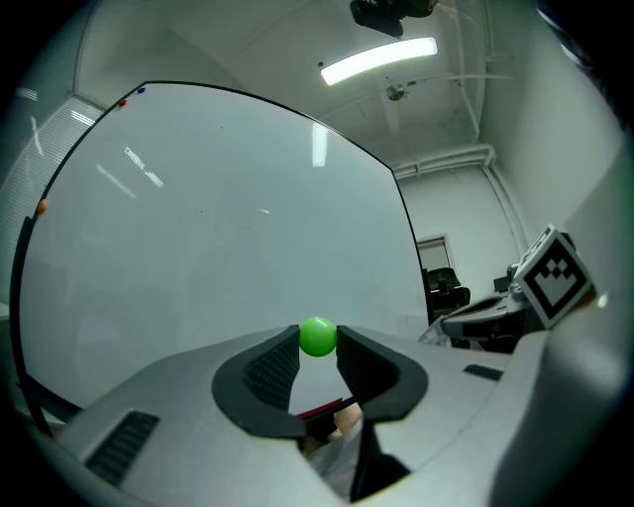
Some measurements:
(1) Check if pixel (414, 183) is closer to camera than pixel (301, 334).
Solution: no
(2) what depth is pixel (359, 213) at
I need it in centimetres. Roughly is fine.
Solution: 39 centimeters
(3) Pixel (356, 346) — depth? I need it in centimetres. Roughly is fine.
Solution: 8 centimeters
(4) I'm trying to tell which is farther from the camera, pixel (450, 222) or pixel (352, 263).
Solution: pixel (450, 222)
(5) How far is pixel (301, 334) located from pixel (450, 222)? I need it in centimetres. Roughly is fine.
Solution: 240 centimeters
